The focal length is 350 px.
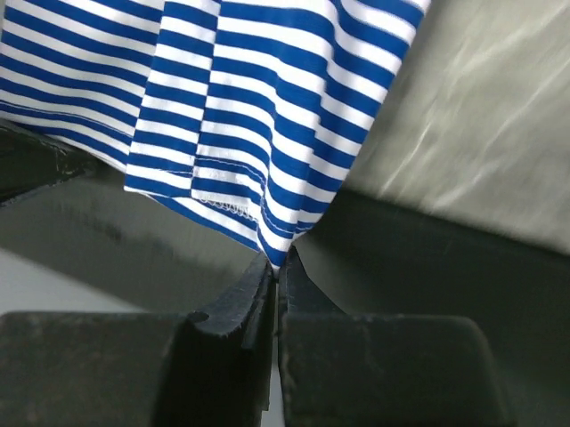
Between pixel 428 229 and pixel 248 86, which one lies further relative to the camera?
pixel 428 229

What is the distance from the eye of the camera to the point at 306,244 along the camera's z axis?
6.76 inches

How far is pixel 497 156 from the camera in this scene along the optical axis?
13.2cm

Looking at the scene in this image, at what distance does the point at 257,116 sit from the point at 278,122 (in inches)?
0.66

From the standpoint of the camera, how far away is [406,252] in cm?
15.6

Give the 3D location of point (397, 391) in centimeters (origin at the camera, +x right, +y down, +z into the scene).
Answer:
(0.9, 1.5, 2.9)

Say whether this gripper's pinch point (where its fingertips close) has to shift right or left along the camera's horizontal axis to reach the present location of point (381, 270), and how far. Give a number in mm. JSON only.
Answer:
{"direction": "right", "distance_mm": 47}

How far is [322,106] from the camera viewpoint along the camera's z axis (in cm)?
11.6

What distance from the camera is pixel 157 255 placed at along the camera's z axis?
207 millimetres

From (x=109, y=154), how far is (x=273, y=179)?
99 millimetres

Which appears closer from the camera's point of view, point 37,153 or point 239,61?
point 239,61

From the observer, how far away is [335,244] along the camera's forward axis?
16.7cm

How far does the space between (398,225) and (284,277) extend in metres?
0.069

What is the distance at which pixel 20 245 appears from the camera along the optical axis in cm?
24.8

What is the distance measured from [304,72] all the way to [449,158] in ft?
0.226

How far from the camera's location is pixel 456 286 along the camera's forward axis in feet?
0.504

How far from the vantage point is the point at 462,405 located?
0.029 m

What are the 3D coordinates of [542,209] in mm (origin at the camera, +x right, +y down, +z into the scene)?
(97, -1, 134)

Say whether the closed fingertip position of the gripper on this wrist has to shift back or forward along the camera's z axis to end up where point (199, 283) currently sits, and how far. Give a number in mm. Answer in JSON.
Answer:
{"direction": "forward", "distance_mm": 53}

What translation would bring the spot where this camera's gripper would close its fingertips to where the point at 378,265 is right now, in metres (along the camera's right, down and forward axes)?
(0.046, 0.007, 0.014)

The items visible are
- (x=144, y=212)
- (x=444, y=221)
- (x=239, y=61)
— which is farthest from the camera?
(x=144, y=212)

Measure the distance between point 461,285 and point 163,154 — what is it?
0.138 m

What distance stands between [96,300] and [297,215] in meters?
0.193

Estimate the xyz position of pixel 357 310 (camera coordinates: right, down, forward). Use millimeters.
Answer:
(33, 49, 174)

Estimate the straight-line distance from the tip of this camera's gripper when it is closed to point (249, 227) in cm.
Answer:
1.8

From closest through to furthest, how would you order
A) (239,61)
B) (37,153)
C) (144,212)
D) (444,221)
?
(239,61)
(444,221)
(37,153)
(144,212)

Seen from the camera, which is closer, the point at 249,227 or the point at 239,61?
the point at 239,61
